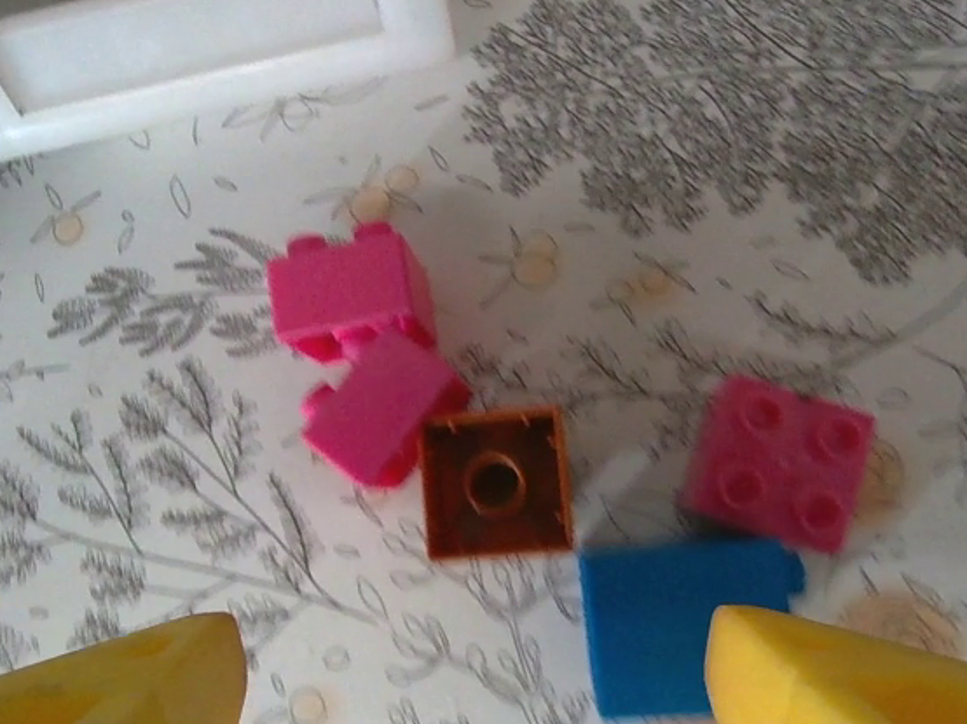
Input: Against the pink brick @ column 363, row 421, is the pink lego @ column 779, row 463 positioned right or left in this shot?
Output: Right
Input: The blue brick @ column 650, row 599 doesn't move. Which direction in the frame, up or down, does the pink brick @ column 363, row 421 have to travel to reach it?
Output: Down
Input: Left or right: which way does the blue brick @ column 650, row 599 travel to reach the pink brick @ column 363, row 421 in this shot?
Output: Left
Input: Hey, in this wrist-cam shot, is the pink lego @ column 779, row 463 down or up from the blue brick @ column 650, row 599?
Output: Up
